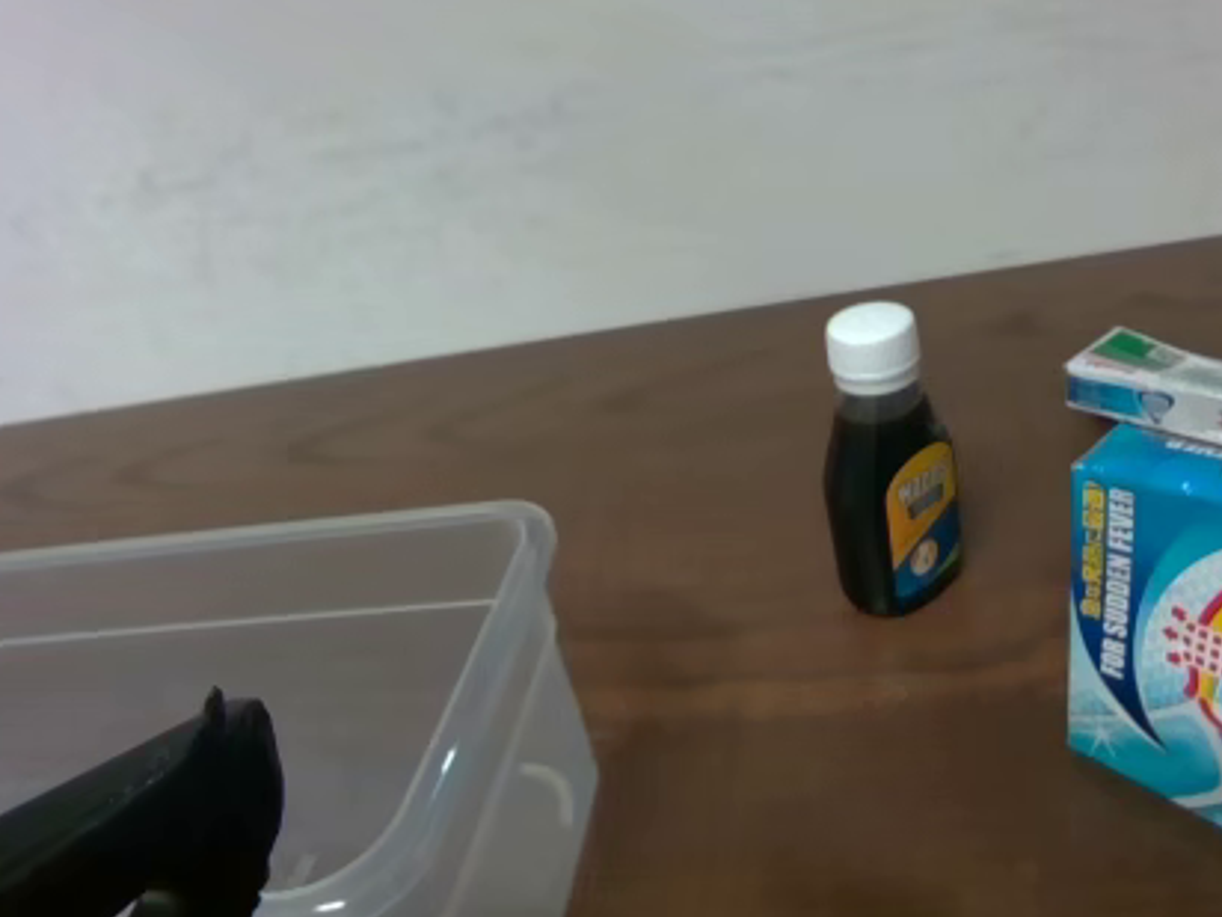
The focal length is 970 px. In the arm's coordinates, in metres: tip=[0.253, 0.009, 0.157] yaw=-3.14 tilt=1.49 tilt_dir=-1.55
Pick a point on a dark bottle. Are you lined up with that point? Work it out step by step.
Dark bottle: pixel (891, 479)
Going straight down, the gripper lands: below the picture
Gap right in the picture ≈ 0.022 m
Gap up in the picture ≈ 0.211 m
Picture right, in the arm's axes = (cos(yaw), sin(yaw)) = (cos(-3.14), sin(-3.14)) = (-1.000, -0.002)
Picture up, in the arm's axes = (-sin(yaw), cos(yaw)) = (0.002, -1.000)
Move = gap right × picture right + gap up × picture up = 0.022 × (-1.000, -0.002) + 0.211 × (0.002, -1.000) = (-0.022, -0.211) m
Goal = tip + move = (0.253, 0.009) + (-0.022, -0.211) = (0.231, -0.202) m
Distance to move = √((-0.022)² + (-0.211)²) = 0.212 m
Lined up (within 0.02 m)? 0.212 ≥ 0.02, so no
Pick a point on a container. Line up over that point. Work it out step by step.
Container: pixel (7, 663)
Going straight down, the gripper lands: below the picture
Gap right in the picture ≈ -0.289 m
Gap up in the picture ≈ 0.182 m
Picture right, in the arm's axes = (cos(yaw), sin(yaw)) = (cos(-3.14), sin(-3.14)) = (-1.000, -0.002)
Picture up, in the arm's axes = (-sin(yaw), cos(yaw)) = (0.002, -1.000)
Move = gap right × picture right + gap up × picture up = -0.289 × (-1.000, -0.002) + 0.182 × (0.002, -1.000) = (0.289, -0.181) m
Goal = tip + move = (0.253, 0.009) + (0.289, -0.181) = (0.542, -0.172) m
Distance to move = √(0.289² + (-0.181)²) = 0.341 m
Lined up already (within 0.02 m)? 0.341 ≥ 0.02, so no
